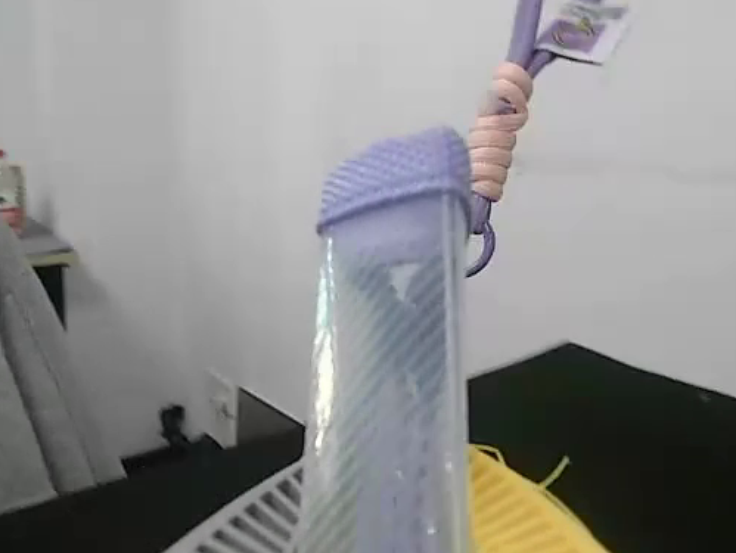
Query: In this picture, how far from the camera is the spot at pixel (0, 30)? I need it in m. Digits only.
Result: 1.621
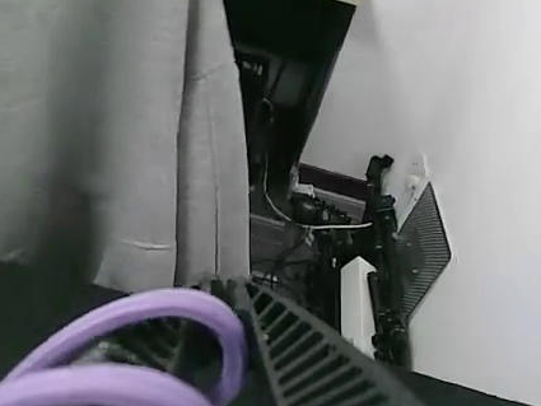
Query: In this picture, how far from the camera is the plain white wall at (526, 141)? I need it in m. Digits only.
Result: 1.048
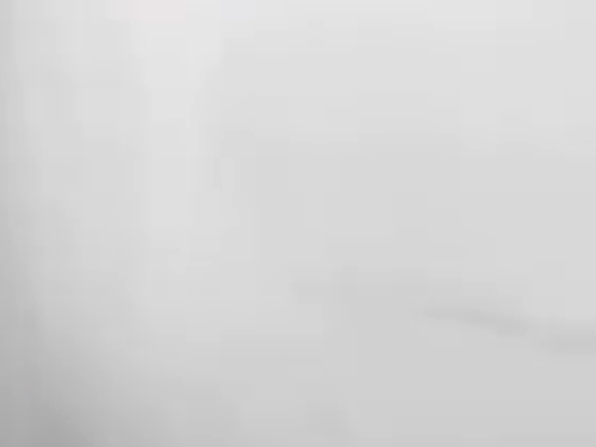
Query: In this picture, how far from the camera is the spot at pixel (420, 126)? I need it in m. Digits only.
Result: 1.039
